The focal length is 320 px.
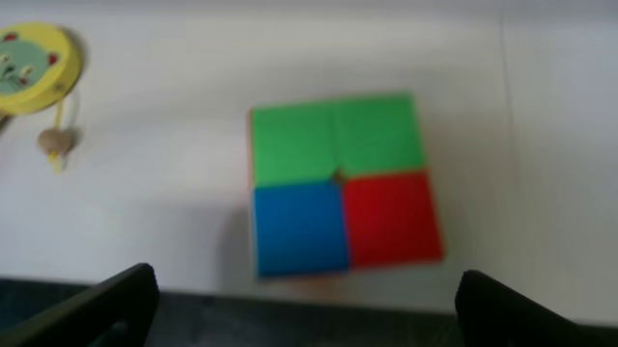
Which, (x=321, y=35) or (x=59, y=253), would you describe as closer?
(x=59, y=253)

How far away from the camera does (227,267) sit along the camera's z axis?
0.421 ft

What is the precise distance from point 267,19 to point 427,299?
0.150 meters

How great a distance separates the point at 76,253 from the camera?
131mm

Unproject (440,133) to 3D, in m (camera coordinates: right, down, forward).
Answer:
(0.061, -0.020, 0.145)

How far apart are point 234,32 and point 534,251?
0.170m

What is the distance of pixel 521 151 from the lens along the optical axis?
0.142 m

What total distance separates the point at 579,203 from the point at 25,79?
25.5 centimetres

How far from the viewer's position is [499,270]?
128mm

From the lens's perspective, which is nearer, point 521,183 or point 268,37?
point 521,183

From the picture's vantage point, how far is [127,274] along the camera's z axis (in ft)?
0.284

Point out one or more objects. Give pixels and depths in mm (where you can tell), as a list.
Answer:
- rattle [34, 58]: 149 mm
- colour cube [340, 183]

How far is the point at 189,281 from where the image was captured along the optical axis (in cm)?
12.7

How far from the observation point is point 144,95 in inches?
5.94

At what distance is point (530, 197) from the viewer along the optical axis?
13.7cm

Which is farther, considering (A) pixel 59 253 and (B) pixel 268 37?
(B) pixel 268 37

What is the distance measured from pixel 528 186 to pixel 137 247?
17.0cm

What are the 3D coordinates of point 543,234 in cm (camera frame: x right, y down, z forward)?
(9.9, 2.4, 13.2)
